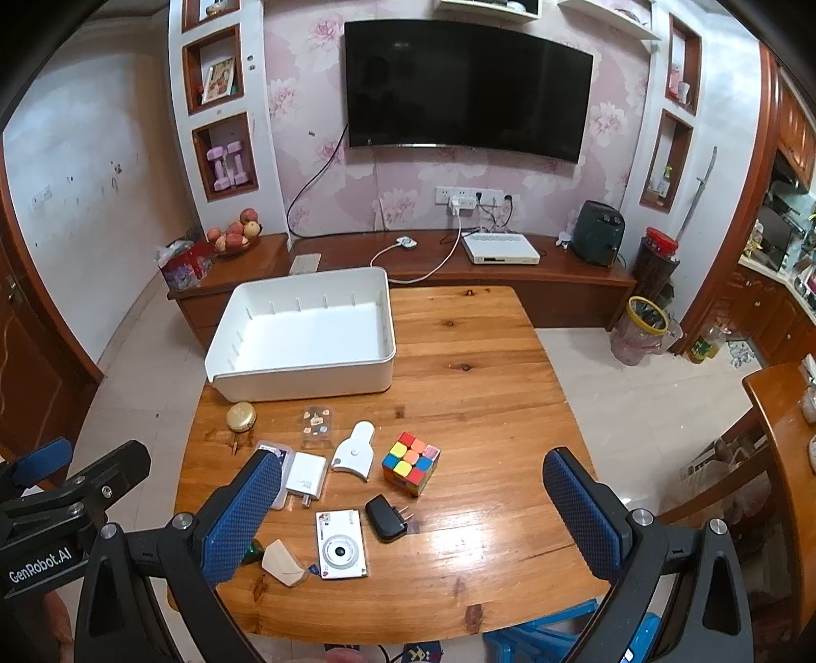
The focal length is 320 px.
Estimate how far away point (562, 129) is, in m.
0.996
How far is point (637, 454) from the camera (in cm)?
104.6
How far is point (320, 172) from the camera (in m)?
1.180
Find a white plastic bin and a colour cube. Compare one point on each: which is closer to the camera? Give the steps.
White plastic bin: pixel (304, 334), depth ≈ 57.4 cm
Colour cube: pixel (409, 463), depth ≈ 36.4 cm
Depths: 36.4 < 57.4
Answer: colour cube
